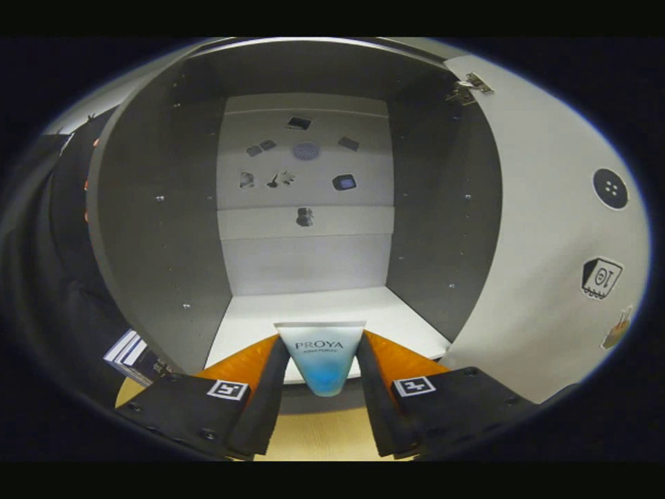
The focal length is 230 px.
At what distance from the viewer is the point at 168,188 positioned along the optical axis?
206 millimetres

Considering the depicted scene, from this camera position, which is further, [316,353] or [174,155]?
[174,155]

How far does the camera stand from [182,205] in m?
0.250

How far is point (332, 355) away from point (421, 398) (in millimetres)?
82

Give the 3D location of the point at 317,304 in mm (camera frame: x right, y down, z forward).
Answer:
(-31, 133, 467)

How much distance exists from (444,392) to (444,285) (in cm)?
30.4

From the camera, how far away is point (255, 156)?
41.1 centimetres

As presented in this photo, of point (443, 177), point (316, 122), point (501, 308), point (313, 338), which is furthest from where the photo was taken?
point (316, 122)

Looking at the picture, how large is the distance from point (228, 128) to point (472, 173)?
461 millimetres

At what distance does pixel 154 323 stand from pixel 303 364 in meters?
0.152

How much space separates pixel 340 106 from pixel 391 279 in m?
0.485

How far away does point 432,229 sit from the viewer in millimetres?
359

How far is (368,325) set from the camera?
15.48 inches

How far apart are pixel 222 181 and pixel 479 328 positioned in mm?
522

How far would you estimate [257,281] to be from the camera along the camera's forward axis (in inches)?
18.93

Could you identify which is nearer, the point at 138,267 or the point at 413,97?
the point at 138,267

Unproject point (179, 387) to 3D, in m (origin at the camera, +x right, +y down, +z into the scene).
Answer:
(-0.059, 0.062, 0.057)

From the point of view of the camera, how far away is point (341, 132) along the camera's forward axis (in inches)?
17.32

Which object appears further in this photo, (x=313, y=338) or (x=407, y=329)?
(x=407, y=329)

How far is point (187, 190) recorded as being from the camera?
26.5 cm

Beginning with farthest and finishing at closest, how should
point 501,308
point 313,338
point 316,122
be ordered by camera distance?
point 316,122 > point 501,308 > point 313,338

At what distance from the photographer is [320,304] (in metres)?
0.467

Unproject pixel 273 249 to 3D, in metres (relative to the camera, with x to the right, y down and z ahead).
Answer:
(-0.123, 0.000, 0.469)
